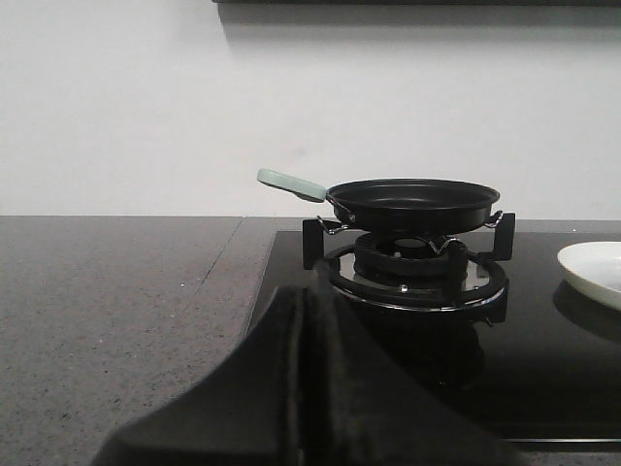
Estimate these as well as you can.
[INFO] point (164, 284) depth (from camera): 478 millimeters
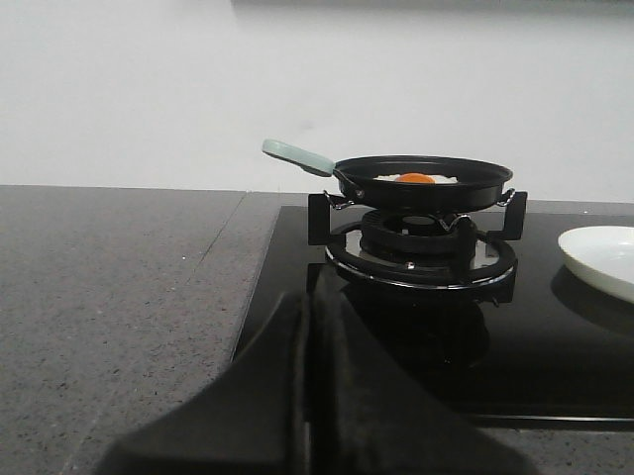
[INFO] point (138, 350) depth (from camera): 315 millimeters
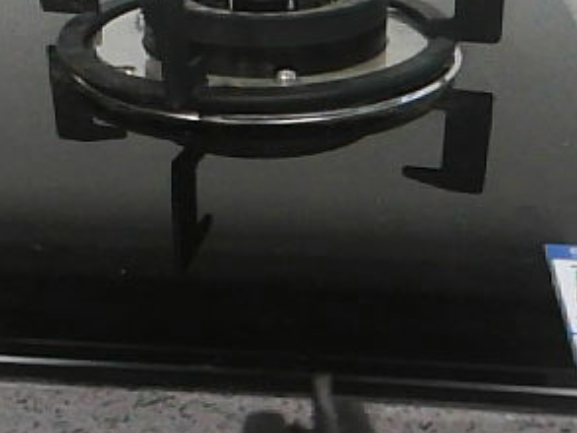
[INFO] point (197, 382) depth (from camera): 236 millimeters
